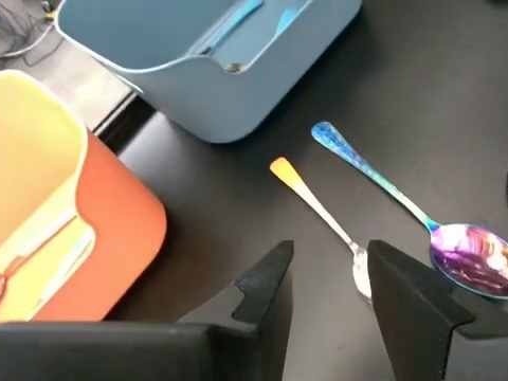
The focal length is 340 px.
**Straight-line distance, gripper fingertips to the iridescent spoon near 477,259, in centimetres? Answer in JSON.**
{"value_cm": 14.4}

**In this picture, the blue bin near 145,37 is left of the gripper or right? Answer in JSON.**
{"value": "left"}

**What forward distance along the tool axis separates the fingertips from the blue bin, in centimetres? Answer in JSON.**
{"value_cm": 30.1}

